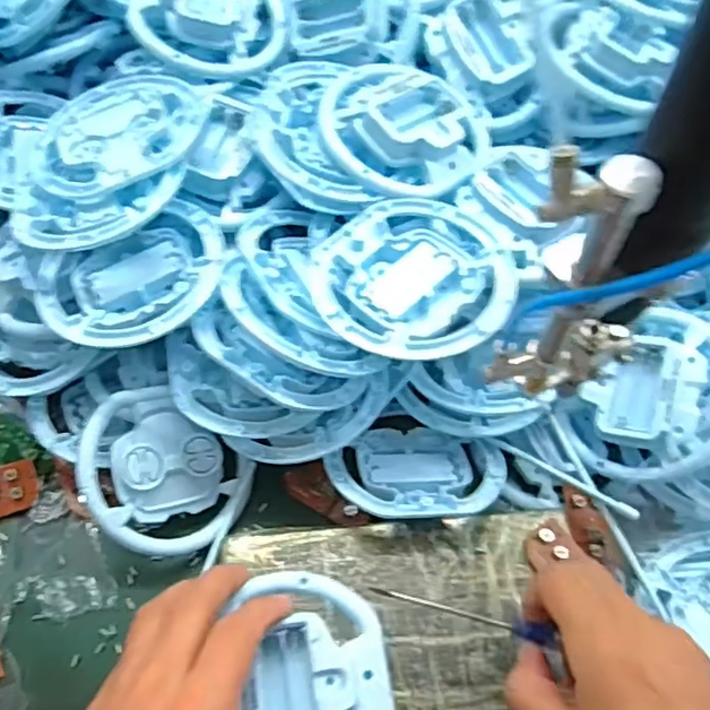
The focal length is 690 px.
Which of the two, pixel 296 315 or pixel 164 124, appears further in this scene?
pixel 164 124

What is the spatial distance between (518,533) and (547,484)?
0.153ft

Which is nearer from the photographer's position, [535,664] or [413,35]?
[535,664]

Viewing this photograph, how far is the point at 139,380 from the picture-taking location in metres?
0.429

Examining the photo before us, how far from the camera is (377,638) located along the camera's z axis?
1.055 ft

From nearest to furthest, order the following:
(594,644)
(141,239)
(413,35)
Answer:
(594,644), (141,239), (413,35)

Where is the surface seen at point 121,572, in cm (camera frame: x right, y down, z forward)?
(-14.1, 13.2, 40.4)

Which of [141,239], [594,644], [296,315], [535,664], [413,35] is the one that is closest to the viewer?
[594,644]

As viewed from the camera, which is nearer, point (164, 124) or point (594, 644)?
point (594, 644)

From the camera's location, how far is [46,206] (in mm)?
407

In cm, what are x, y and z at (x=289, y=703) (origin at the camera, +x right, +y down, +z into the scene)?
(-3.0, 15.8, 30.3)

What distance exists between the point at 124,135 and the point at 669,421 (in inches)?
14.19

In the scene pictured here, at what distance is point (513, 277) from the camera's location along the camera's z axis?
0.383m

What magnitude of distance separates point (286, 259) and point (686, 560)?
0.289 meters

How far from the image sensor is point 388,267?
38.9cm

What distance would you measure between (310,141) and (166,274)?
11.7cm

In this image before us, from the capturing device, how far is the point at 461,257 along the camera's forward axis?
1.276 feet

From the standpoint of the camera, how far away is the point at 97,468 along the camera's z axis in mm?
386

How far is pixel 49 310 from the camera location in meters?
0.376

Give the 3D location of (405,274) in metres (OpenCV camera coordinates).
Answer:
(0.027, -0.043, 0.383)

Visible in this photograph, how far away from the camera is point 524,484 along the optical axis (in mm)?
441

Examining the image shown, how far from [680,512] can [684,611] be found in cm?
6.0

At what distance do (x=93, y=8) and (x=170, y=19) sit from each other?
123 mm
